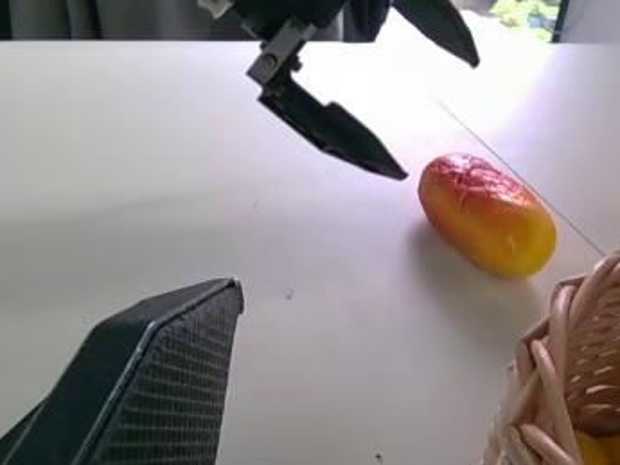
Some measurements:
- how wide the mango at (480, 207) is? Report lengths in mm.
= 53
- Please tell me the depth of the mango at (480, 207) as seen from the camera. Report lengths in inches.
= 15.7
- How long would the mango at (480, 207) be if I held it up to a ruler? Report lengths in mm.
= 91
